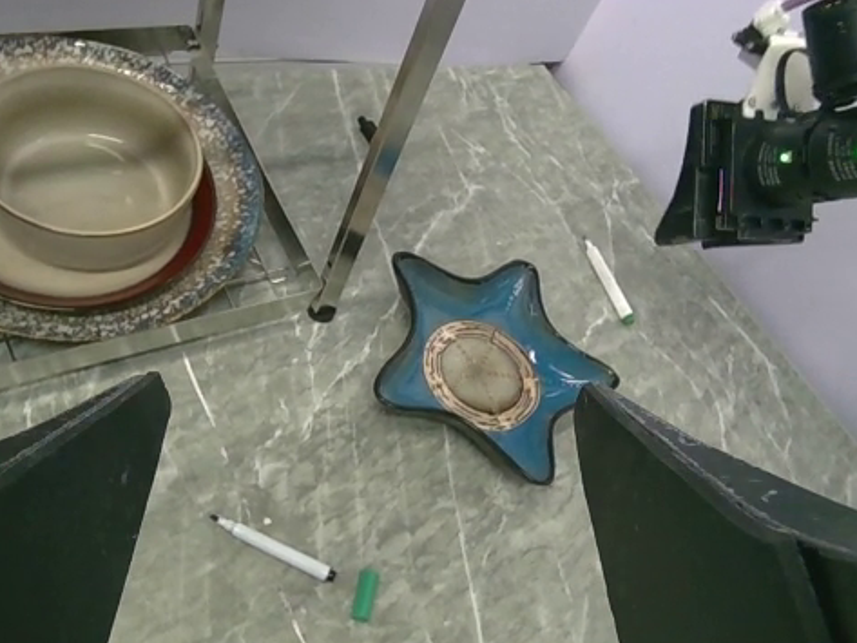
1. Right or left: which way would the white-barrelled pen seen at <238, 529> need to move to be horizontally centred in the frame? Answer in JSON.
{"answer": "right"}
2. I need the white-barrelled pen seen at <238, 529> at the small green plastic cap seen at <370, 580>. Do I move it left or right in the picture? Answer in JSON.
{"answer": "right"}
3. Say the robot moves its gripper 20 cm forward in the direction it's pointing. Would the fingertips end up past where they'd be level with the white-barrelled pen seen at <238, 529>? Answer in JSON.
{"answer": true}
